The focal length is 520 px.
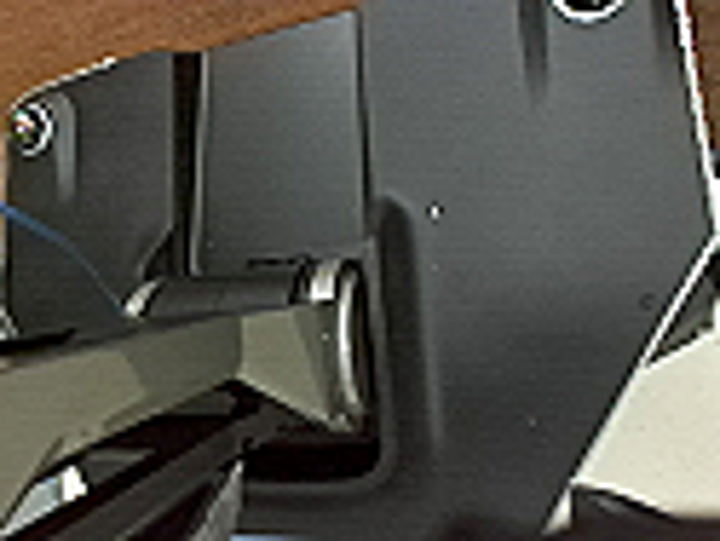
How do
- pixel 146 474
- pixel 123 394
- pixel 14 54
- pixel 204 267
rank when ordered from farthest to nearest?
pixel 14 54 → pixel 204 267 → pixel 146 474 → pixel 123 394

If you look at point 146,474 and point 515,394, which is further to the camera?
point 515,394

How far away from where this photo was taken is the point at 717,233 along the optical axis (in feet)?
1.177

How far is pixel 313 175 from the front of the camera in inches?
18.64

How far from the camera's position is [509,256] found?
39.0 cm

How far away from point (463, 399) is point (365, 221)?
155 millimetres

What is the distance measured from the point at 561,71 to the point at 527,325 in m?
0.190

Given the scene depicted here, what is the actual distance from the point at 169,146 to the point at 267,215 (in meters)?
0.119

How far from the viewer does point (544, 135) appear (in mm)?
396

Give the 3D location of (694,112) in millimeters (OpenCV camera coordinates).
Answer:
(226, -108, 371)

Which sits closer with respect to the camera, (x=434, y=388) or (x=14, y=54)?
(x=434, y=388)

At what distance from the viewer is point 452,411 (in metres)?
0.383

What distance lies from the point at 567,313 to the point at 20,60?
95.3 centimetres

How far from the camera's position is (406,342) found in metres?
0.394

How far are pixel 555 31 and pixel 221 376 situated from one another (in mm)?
349

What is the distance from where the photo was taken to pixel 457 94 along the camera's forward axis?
0.414 m

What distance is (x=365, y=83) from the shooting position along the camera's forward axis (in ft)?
1.430

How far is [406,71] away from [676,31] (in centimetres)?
18.9

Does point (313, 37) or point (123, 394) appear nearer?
point (123, 394)

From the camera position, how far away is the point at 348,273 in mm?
348

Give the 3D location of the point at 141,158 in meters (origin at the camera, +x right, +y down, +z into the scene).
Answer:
(-0.216, -0.111, 0.499)

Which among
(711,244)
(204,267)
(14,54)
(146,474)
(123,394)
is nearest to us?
(123,394)

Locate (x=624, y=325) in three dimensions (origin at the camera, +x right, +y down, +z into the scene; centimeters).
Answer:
(17.9, 3.7, 36.7)
